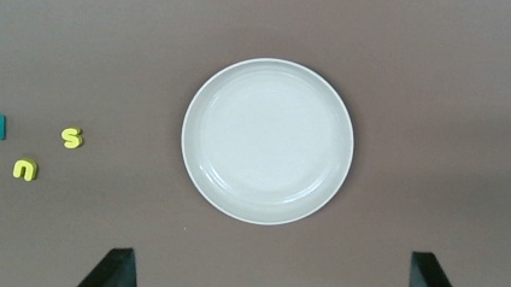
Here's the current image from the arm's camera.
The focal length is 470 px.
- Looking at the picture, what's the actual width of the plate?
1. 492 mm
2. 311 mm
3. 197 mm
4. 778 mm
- 3.
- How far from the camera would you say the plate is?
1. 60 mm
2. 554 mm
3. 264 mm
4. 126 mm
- 2.
